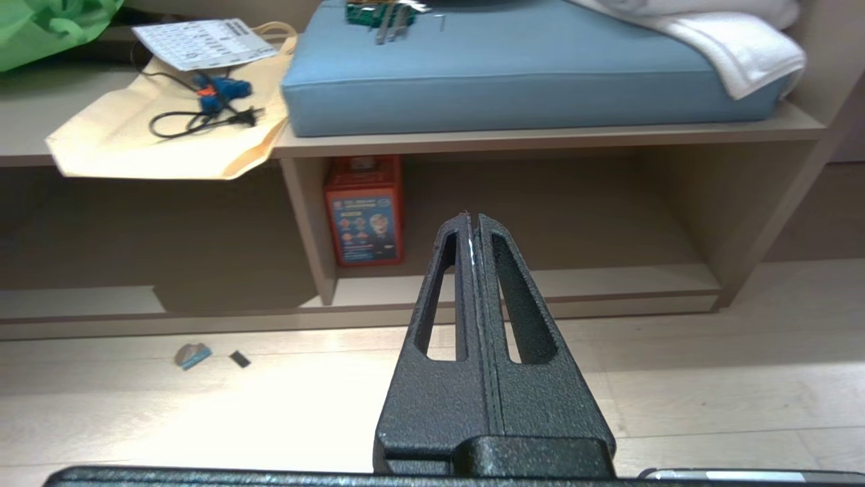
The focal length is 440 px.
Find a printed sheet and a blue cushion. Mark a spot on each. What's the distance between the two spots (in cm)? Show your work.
Printed sheet: at (203, 41), depth: about 82.2 cm
Blue cushion: at (513, 74), depth: about 59.6 cm
Difference in the image plane: about 56.4 cm
Depth difference = 82.2 - 59.6 = 22.6 cm
Distance = sqrt(difference in the image plane^2 + depth difference^2) = sqrt(56.4^2 + 22.6^2) = 60.8 cm
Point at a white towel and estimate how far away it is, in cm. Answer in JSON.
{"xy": [744, 47], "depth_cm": 59.8}
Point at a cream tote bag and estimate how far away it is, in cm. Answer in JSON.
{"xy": [156, 145], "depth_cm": 61.2}
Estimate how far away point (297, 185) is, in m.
0.666
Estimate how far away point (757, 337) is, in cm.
88.2
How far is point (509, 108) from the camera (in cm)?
62.2
